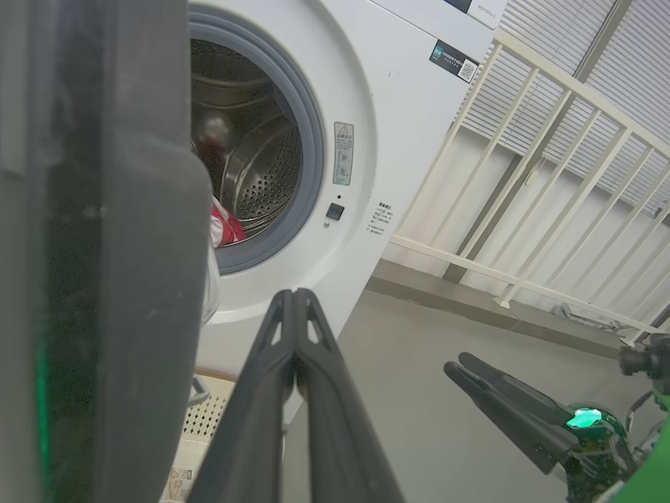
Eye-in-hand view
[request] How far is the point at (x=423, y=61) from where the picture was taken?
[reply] About 423 millimetres
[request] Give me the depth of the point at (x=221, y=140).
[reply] About 739 millimetres
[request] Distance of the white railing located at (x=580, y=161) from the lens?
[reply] About 1641 millimetres
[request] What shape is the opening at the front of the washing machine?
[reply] Round
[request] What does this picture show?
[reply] It shows a tilted view from a robot's gripper of an open white washing machine beside a pale railing, with a second gripper nearby.
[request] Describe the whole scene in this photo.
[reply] A white front-loading washing machine stands open, with something red and white visible inside its metal drum. Dark gripper fingers reach in from the bottom of the view, and another robotic gripper with a green light is at the lower right. Behind them are a plain grey floor, a pale railing and window blinds.
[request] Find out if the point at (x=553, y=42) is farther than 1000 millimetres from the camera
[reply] Yes
